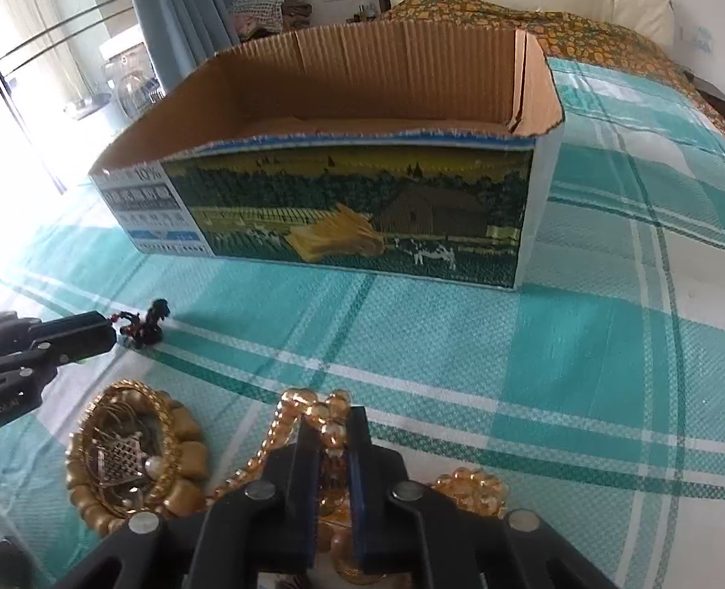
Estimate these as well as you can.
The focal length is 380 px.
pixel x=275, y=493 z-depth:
0.07 m
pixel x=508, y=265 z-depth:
0.17 m
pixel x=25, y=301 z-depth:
0.26 m
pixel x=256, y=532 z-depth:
0.06 m
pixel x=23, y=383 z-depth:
0.12 m
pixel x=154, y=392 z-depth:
0.15 m
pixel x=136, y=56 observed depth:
1.76 m
